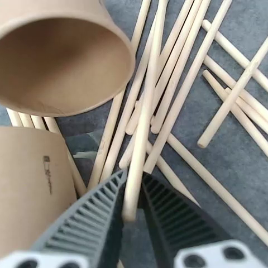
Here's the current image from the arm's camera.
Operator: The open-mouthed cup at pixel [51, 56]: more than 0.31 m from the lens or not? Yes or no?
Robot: No.
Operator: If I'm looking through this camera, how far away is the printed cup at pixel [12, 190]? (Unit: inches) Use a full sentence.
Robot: The z-distance from the camera to the printed cup at pixel [12, 190] is 3.6 in.
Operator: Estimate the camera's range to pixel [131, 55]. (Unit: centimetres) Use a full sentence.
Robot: From the lens, pixel [131, 55] is about 13.1 cm away.
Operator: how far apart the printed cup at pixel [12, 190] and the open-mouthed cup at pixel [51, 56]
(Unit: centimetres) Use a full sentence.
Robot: The segment joining the printed cup at pixel [12, 190] and the open-mouthed cup at pixel [51, 56] has a length of 10.7 cm.
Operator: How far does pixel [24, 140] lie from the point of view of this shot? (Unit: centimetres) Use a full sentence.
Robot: In this image, the depth of pixel [24, 140] is roughly 10.1 cm.
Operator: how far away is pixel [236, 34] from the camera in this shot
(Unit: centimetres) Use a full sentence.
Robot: Pixel [236, 34] appears at a camera distance of 18.0 cm.
